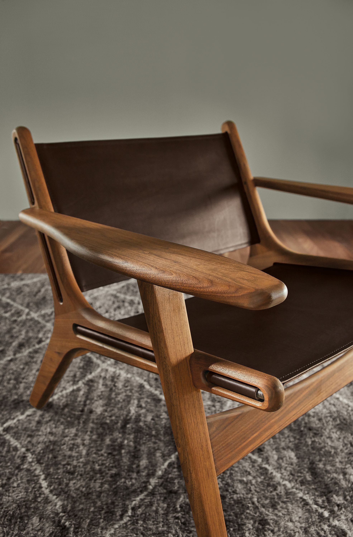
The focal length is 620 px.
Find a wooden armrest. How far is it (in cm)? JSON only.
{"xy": [161, 262], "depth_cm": 87.9}
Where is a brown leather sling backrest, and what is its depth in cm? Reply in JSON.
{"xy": [151, 193], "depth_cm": 146.8}
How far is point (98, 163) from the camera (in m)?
1.398
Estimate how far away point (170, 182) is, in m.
1.511
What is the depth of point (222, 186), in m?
1.601
